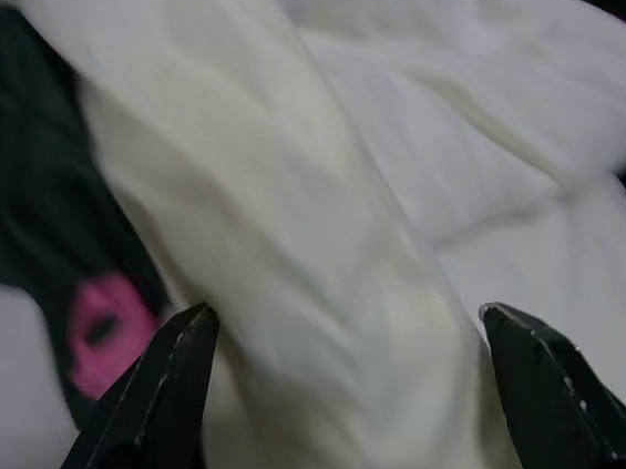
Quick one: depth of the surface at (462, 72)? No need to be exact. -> 0.30m from the camera.
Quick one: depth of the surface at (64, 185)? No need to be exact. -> 0.11m from the camera.
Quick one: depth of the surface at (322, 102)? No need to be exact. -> 0.10m from the camera.
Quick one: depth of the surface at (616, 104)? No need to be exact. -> 0.31m from the camera.
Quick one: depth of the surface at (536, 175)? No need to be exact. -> 0.28m from the camera.
